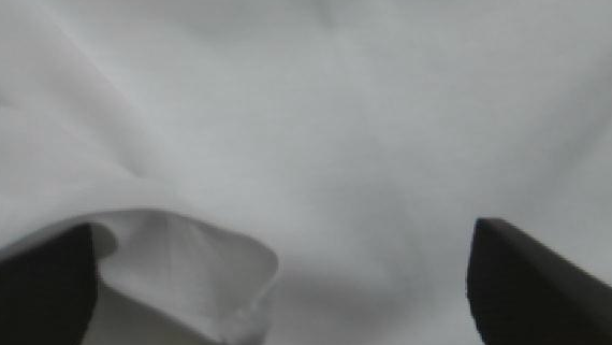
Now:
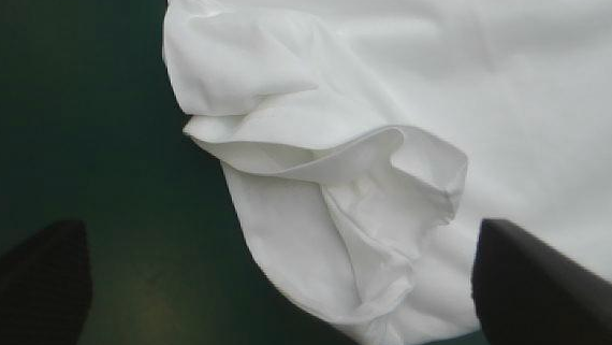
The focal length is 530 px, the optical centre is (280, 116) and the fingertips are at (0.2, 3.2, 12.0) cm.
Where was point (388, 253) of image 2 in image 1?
out of view
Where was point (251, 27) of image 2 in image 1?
out of view
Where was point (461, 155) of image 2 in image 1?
[265, 256]
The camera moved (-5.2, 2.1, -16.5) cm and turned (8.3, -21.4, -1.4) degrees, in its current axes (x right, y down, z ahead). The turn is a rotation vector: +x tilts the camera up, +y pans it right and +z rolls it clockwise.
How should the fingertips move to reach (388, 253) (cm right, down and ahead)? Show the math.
In image 1: out of view, so can't triangulate
Depth by eye: about 27.1 cm
Right of the camera = (x - centre x) * depth / focal length = (388 - 280) * 27.1 / 530 = 5.5 cm
Down from the camera = (y - centre y) * depth / focal length = (253 - 116) * 27.1 / 530 = 7.0 cm
Offset = (right, down, depth) - fingertips = (5.5, 7.0, 27.1) - (0.2, 3.2, 12.0) = (5.3, 3.8, 15.1) cm
Between the fingers? no
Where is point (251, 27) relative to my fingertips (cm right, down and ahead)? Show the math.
In image 1: out of view, so can't triangulate
Depth by eye: about 29.1 cm
Right of the camera = (x - centre x) * depth / focal length = (251 - 280) * 29.1 / 530 = -1.6 cm
Down from the camera = (y - centre y) * depth / focal length = (27 - 116) * 29.1 / 530 = -4.9 cm
Offset = (right, down, depth) - fingertips = (-1.6, -4.9, 29.1) - (0.2, 3.2, 12.0) = (-1.8, -8.1, 17.1) cm
Between the fingers? no
